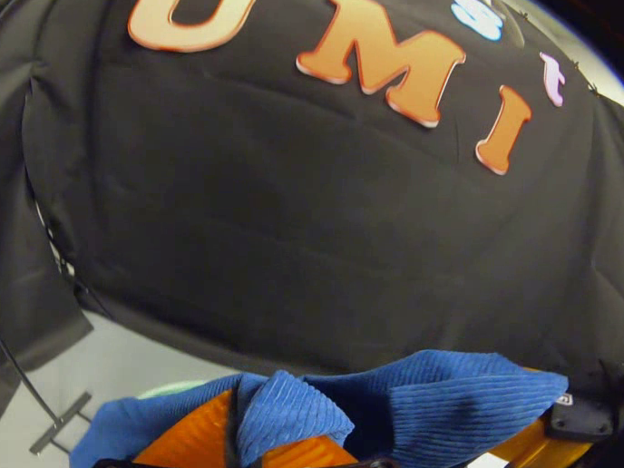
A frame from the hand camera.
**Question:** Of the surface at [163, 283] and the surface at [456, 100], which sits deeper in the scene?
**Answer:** the surface at [163, 283]

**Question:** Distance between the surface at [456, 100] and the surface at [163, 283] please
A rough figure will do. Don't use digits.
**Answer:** thirty-seven inches

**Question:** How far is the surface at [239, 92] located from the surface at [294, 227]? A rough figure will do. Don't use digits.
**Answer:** fifteen inches

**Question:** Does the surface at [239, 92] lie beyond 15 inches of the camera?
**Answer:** yes

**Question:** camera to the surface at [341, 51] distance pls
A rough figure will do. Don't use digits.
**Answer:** twenty inches

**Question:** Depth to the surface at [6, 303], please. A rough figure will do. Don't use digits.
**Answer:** fifteen inches

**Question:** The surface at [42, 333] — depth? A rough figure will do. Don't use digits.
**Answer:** nineteen inches

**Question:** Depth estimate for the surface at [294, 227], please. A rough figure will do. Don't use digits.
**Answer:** twenty-seven inches

